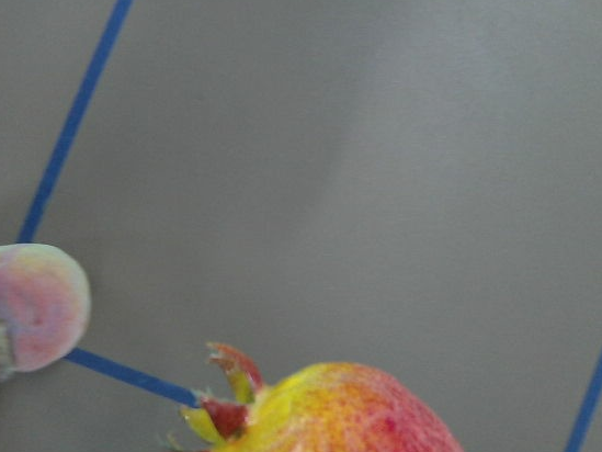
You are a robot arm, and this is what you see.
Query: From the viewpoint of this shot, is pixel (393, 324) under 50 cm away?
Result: Yes.
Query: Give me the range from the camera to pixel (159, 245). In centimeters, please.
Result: 33.7 cm.
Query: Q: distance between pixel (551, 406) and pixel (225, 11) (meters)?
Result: 0.347 m.
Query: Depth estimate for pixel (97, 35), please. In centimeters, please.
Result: 33.8 cm.
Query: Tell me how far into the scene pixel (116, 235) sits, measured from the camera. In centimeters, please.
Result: 33.6 cm.
